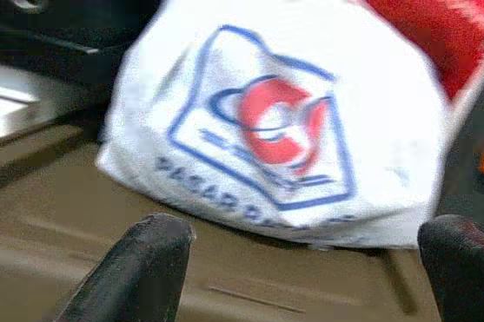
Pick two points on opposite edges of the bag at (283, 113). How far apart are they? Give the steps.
Physical span ≈ 31.2 cm
Opposite edges: (118, 78), (443, 147)
Span in pixels = √((443 - 118)² + (147 - 78)²) = 332 px
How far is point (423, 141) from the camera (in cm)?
32.1
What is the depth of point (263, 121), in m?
0.274
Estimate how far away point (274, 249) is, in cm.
31.9
